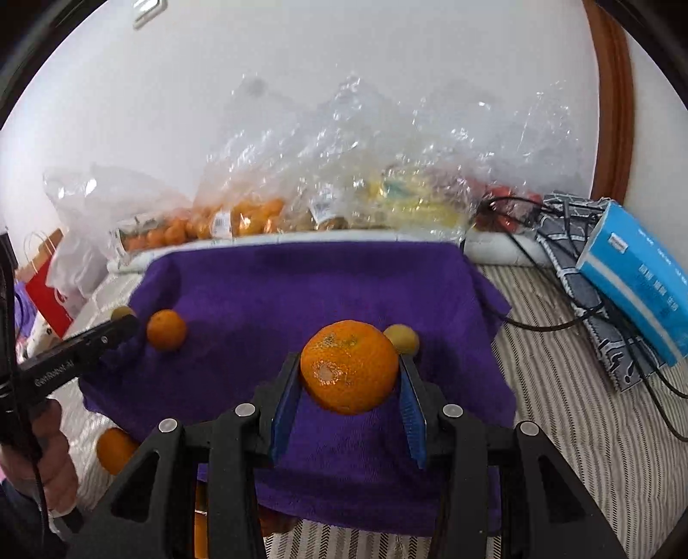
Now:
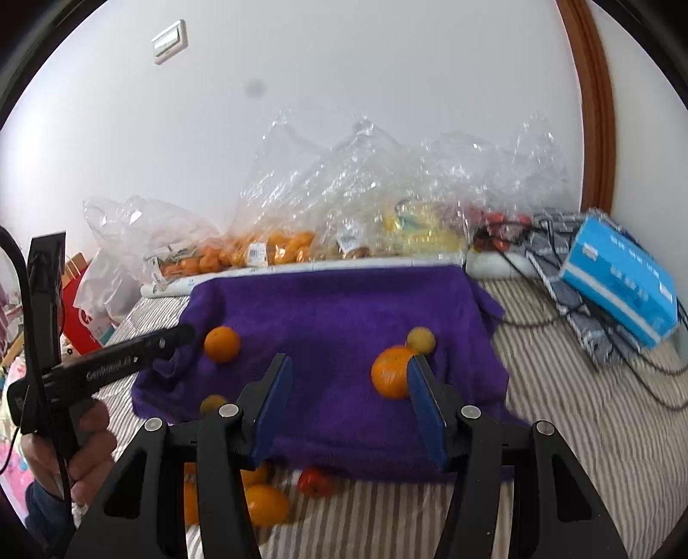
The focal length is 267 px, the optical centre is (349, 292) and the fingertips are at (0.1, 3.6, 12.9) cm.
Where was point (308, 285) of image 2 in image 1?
[271, 261]
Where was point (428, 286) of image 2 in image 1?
[417, 268]
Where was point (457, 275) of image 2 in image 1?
[453, 256]
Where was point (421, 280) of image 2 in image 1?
[409, 260]
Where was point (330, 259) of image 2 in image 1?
[301, 231]
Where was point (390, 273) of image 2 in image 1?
[370, 249]
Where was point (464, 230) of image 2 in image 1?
[464, 199]
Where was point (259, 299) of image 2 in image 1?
[216, 278]
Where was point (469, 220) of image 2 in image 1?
[471, 189]
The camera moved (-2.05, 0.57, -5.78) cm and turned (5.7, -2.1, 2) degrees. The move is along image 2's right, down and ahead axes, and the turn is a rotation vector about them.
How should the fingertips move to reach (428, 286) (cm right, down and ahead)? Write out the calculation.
Same point in image 1: (417, 268)
Lens distortion: small
Without the rotation = (417, 268) rotated by (-5.7, 2.1, -2) degrees = (427, 292)
Disparity in y = 292 − 286 = 6 px, too small to triangulate
Depth ≈ 27.8 cm
Right of the camera ≈ 8.6 cm
Down from the camera ≈ -0.6 cm
From the fingertips = (right, down, depth) − fingertips = (8.6, -0.6, 27.8) − (0.1, 3.6, 12.9) = (8.5, -4.2, 14.9) cm
If I closed now, would that point be between the fingertips? no
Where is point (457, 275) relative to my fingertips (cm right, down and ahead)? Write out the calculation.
Same point in image 1: (453, 256)
Lens distortion: small
Without the rotation = (453, 256) rotated by (-5.7, 2.1, -2) degrees = (463, 279)
Disparity in x = 463 − 457 = 6 px, too small to triangulate
Depth ≈ 26.2 cm
Right of the camera ≈ 11.4 cm
Down from the camera ≈ -1.7 cm
From the fingertips = (right, down, depth) − fingertips = (11.4, -1.7, 26.2) − (0.1, 3.6, 12.9) = (11.3, -5.3, 13.3) cm
If I closed now, would that point be between the fingertips? no
